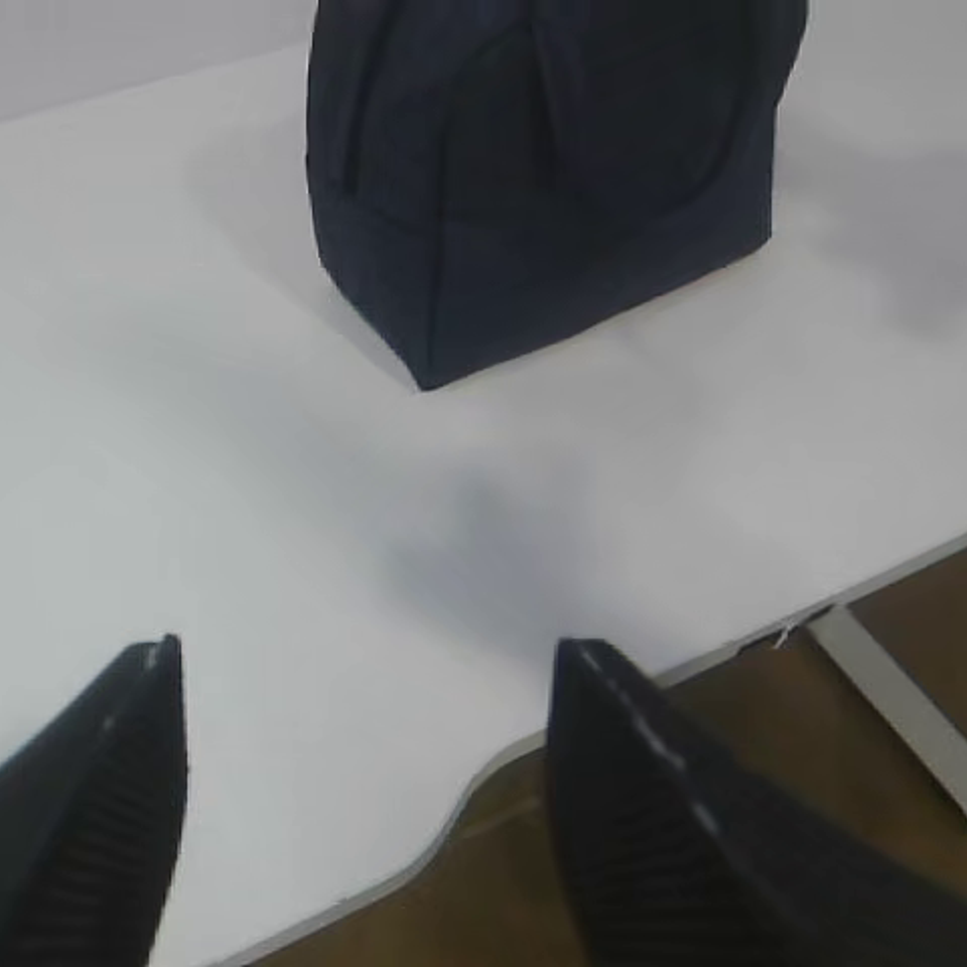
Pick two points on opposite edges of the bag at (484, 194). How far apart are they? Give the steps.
Real span ≈ 24.5 cm
Opposite edges: (311, 194), (770, 194)
Apparent span = 770 − 311 = 459 px
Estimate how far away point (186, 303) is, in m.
0.559
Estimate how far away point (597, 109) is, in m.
0.425
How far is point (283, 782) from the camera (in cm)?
37.7
